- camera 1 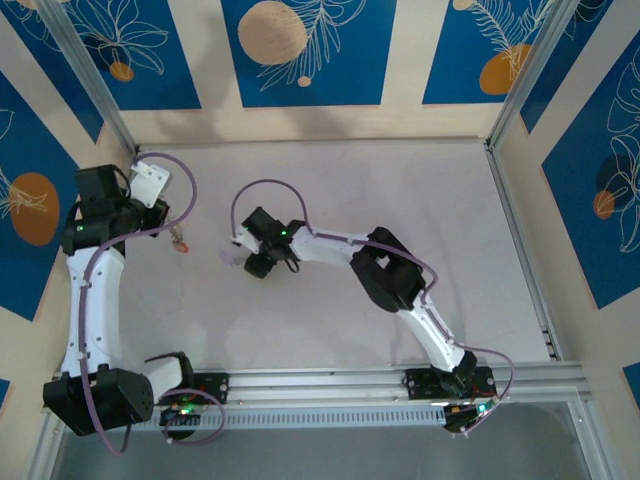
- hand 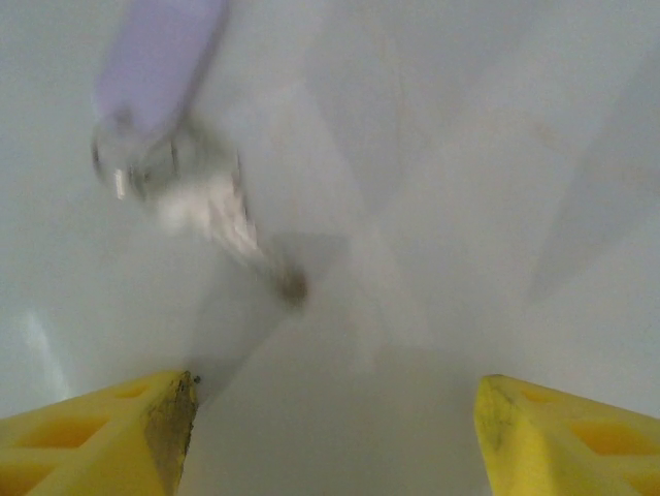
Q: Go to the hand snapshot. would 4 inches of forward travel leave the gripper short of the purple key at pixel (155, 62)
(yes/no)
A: No.
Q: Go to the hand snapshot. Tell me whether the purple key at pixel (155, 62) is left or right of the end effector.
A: Left.
